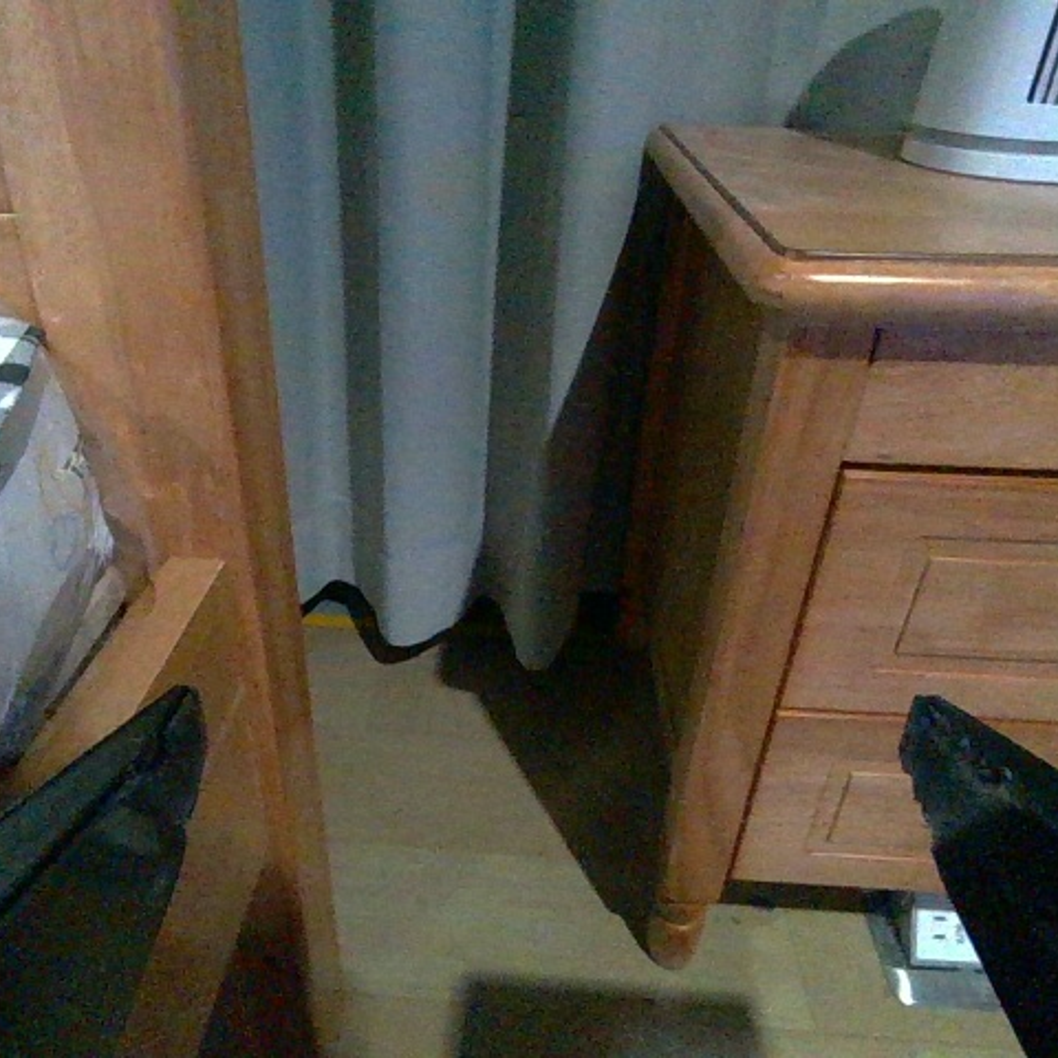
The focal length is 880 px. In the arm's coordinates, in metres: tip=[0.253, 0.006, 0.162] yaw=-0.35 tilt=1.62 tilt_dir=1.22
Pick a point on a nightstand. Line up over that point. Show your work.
Nightstand: at (803, 245)
Going straight down, the gripper lands: below the picture
Gap right in the picture ≈ 0.121 m
Gap up in the picture ≈ 0.272 m
Picture right, in the arm's axes = (cos(yaw), sin(yaw)) = (cos(-0.35), sin(-0.35)) = (0.939, -0.343)
Picture up, in the arm's axes = (-sin(yaw), cos(yaw)) = (0.343, 0.939)
Move = gap right · picture right + gap up · picture up = 0.121 · (0.939, -0.343) + 0.272 · (0.343, 0.939) = (0.207, 0.214) m
Target = tip + move = (0.253, 0.006) + (0.207, 0.214) = (0.460, 0.220) m
Length of the move = √(0.207² + 0.214²) = 0.298 m
Already lined up (within 0.02 m)? 0.298 ≥ 0.02, so no
